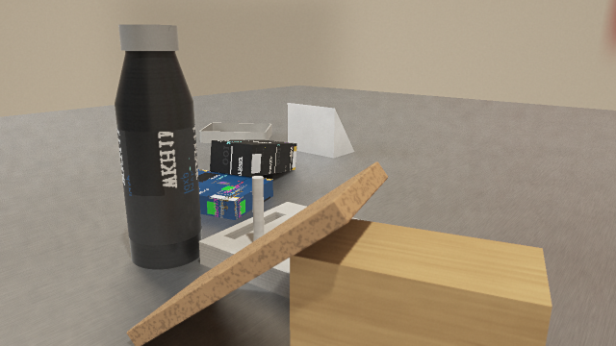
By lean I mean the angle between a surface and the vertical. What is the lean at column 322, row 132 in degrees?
~0°
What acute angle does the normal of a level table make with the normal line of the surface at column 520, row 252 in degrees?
~0°
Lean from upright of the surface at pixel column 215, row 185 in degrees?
~90°
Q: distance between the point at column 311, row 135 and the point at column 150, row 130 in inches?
~12 inches
